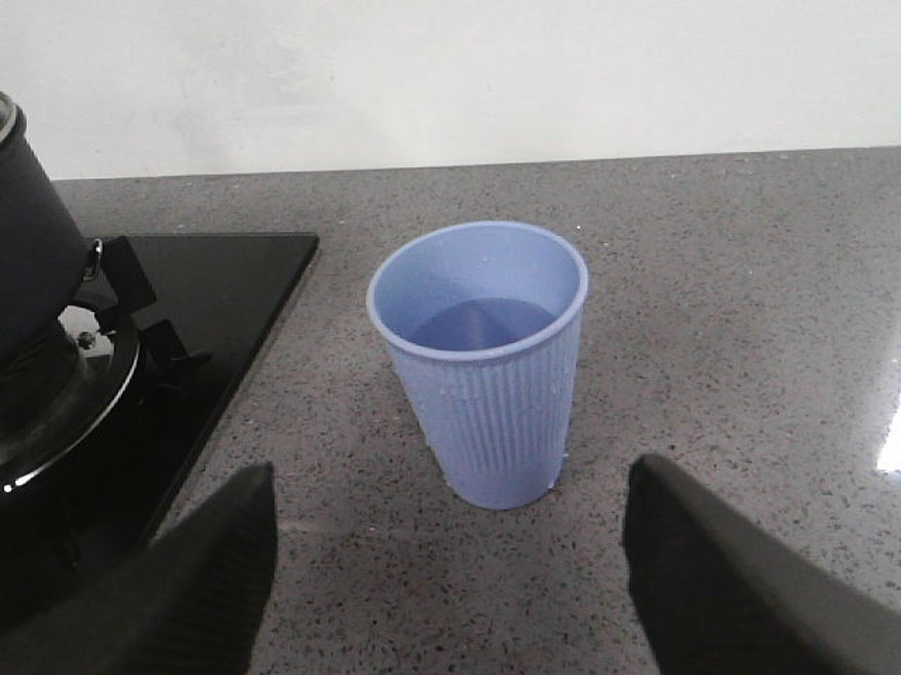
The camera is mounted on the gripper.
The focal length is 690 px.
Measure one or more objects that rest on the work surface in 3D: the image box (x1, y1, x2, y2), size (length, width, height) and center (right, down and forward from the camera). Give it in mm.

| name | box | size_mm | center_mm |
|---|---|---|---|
| blue plastic cup | [367, 221, 588, 509] | [79, 78, 106] | [17, 19, 293] |

